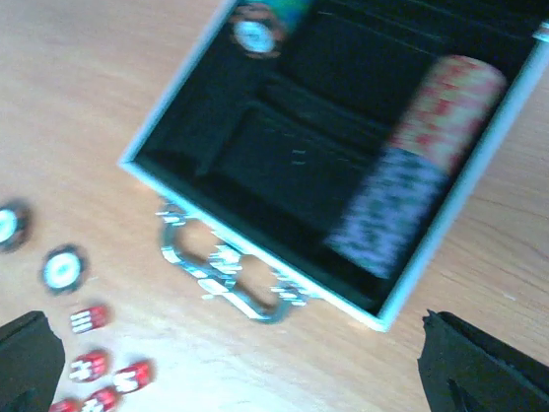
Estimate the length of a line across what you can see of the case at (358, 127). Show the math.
Actual span: about 21.1 cm
Opposite edges: (203, 33), (468, 193)
Span in the image = sqrt((468 - 203)^2 + (193 - 33)^2) = 310 px
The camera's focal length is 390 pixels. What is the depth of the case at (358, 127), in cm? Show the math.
Depth = focal length * actual span / span in the image = 390 * 21.1 / 310 = 26.5 cm
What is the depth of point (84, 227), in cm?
31.3
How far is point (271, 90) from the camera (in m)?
0.291
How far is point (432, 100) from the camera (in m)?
0.228
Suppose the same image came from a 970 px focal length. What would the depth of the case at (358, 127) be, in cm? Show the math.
Depth = focal length * actual span / span in the image = 970 * 21.1 / 310 = 66.0 cm
